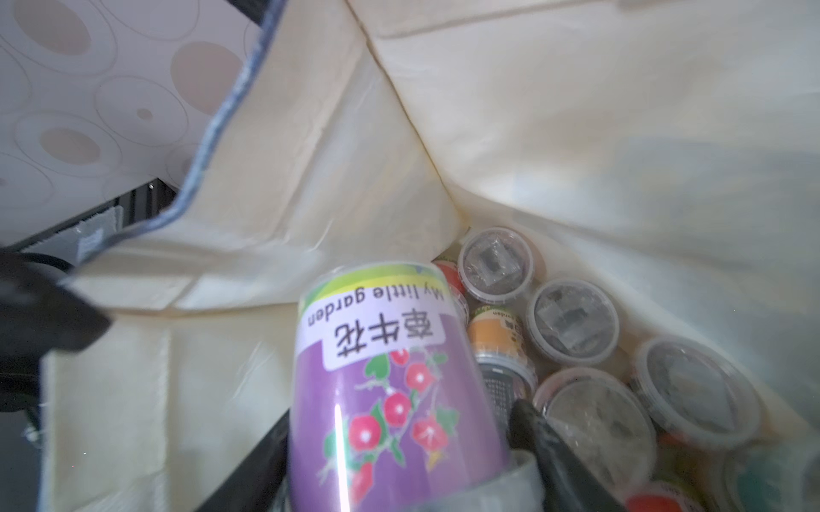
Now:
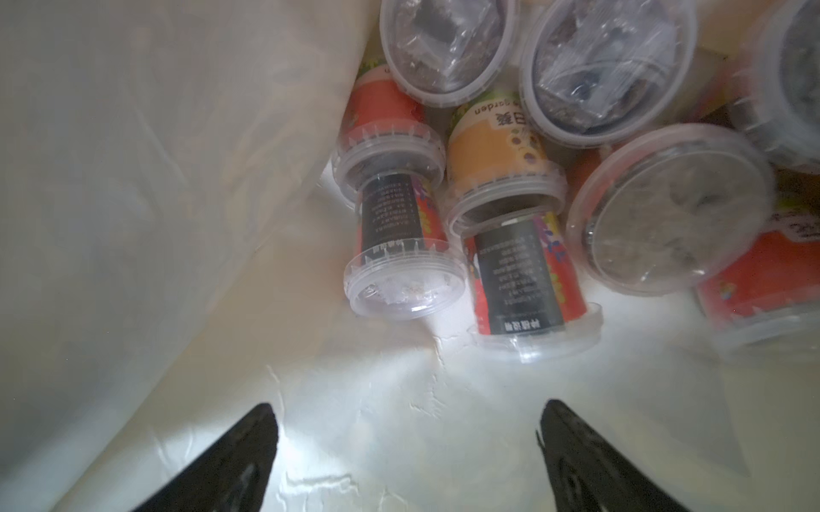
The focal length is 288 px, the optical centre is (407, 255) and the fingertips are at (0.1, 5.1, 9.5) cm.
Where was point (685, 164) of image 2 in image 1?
[604, 391]
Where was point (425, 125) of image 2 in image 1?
[465, 300]
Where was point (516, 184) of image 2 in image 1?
[509, 361]
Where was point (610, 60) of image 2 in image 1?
[576, 321]
